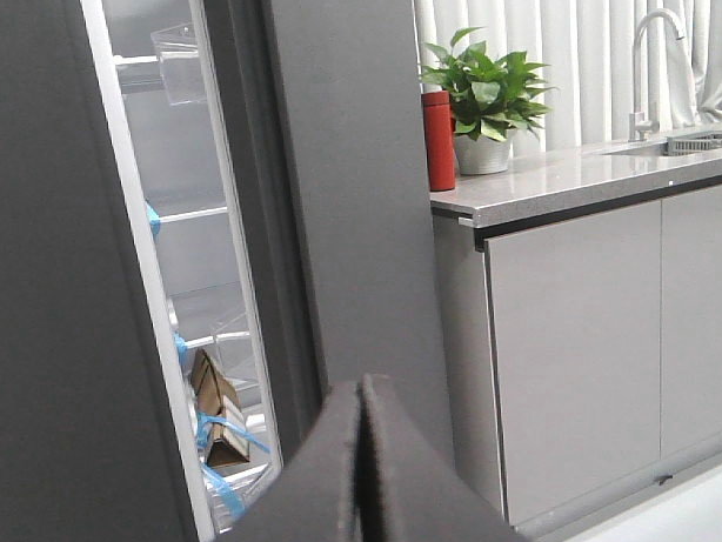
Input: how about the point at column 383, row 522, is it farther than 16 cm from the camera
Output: no
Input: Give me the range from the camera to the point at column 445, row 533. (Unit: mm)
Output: 65 mm
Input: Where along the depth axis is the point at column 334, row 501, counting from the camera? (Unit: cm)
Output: 7.3 cm
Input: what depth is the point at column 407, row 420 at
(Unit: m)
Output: 0.094 m
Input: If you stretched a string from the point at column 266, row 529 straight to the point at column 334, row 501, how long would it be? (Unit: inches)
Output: 0.4 in
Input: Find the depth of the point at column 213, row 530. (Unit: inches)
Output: 29.2 in
